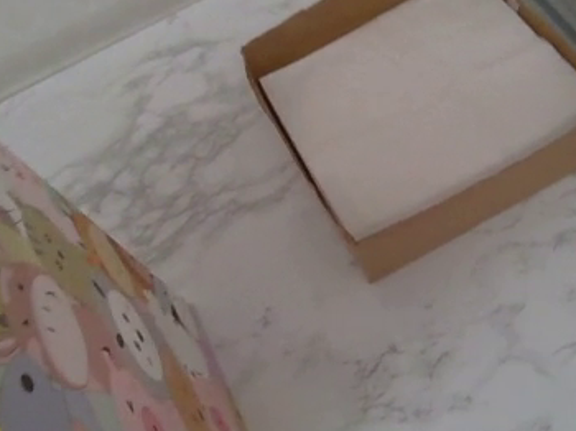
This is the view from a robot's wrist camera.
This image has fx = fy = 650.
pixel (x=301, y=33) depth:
51.7 centimeters
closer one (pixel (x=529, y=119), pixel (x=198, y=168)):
pixel (x=529, y=119)
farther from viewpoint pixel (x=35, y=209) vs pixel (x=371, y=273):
pixel (x=371, y=273)
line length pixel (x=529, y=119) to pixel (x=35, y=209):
32.3 centimeters
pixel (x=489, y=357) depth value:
38.9 centimeters
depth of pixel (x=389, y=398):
39.6 centimeters
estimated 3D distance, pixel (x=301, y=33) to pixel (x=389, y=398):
28.9 centimeters
